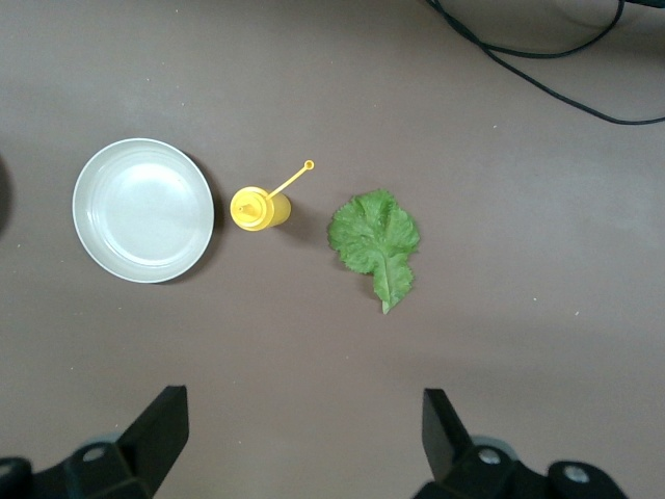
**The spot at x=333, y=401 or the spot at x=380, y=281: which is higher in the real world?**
spot at x=380, y=281

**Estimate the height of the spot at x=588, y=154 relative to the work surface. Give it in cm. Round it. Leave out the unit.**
0

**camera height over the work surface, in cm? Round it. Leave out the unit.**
57

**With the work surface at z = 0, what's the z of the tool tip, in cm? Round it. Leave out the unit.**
41

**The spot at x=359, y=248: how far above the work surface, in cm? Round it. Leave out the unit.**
2

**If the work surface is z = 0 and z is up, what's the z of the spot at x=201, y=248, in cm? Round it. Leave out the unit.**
2

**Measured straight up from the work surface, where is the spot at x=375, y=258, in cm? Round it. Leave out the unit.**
2

